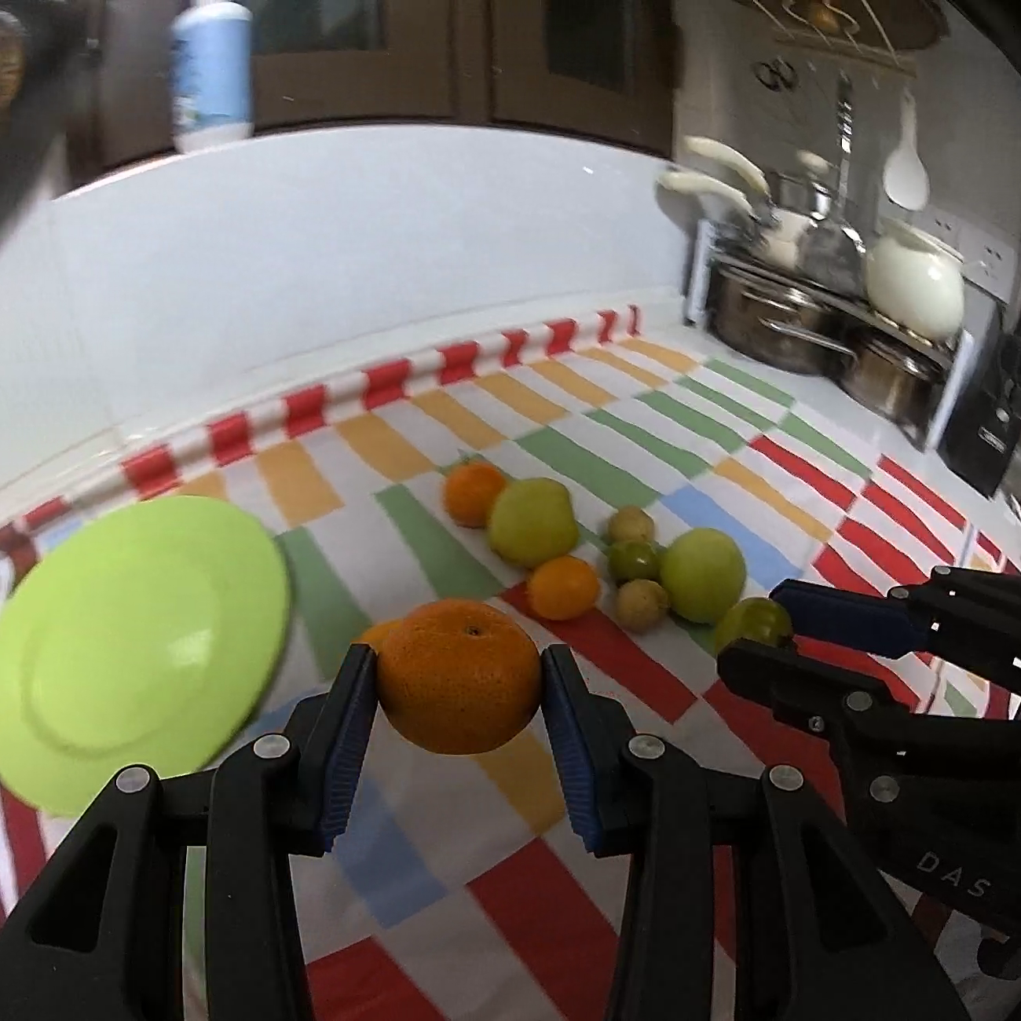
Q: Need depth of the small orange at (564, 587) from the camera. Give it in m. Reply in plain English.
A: From where the picture was taken, the small orange at (564, 587) is about 0.222m away.
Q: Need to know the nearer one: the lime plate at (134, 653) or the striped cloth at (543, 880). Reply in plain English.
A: In the comparison between the lime plate at (134, 653) and the striped cloth at (543, 880), the closer to the camera is the striped cloth.
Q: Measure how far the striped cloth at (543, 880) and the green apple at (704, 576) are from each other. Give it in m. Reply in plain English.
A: The straight-line distance between the striped cloth at (543, 880) and the green apple at (704, 576) is 0.154m.
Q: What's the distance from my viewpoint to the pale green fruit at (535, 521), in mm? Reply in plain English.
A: In this image, the depth of the pale green fruit at (535, 521) is roughly 236mm.
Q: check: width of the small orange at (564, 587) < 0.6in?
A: no
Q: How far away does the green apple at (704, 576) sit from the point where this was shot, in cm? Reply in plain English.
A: The z-distance from the camera to the green apple at (704, 576) is 21.1cm.
